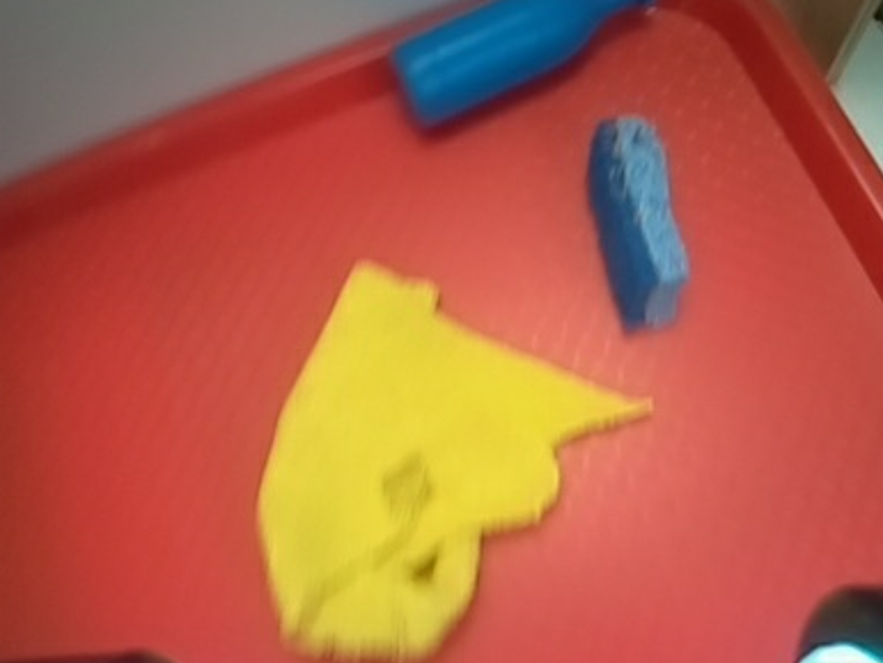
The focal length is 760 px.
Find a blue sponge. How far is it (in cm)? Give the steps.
Location: (638, 221)
Endpoints: (615, 118), (659, 326)
Span in pixels = √((659 − 615)² + (326 − 118)²) = 213 px
True span ≈ 7.7 cm
Depth = focal length × true span ÷ span in pixels = 760 × 7.7 ÷ 213 = 27.5 cm
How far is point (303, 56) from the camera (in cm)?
29.9
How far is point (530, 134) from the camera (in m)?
0.298
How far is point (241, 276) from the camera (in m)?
0.288
